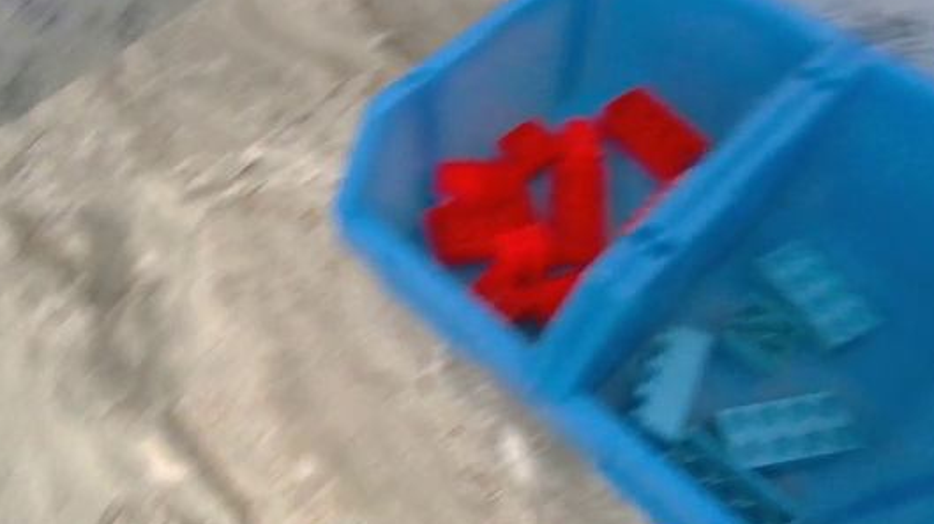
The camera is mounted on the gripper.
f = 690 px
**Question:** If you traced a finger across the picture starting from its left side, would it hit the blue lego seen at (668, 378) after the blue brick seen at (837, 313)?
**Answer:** no

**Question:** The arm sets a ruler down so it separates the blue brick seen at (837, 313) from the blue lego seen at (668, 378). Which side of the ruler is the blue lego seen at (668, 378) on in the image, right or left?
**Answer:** left

